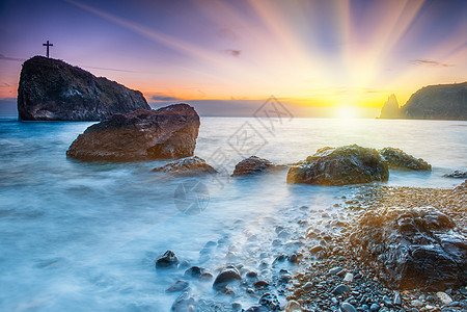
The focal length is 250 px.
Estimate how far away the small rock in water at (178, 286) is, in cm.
281.8
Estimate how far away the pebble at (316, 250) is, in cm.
325.4
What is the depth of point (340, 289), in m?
2.441
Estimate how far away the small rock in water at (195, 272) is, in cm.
304.4
